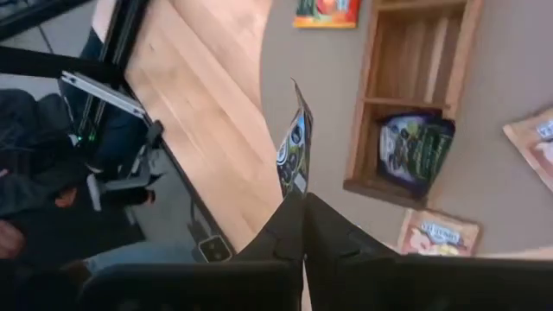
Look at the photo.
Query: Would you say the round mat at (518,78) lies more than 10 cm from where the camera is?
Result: Yes
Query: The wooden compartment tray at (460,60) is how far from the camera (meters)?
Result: About 0.204 m
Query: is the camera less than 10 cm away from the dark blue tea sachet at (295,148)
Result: No
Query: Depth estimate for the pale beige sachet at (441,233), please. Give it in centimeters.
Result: About 26.7 cm
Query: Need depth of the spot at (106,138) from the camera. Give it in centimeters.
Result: About 69.5 cm
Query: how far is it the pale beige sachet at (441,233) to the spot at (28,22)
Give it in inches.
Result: About 24.5 in
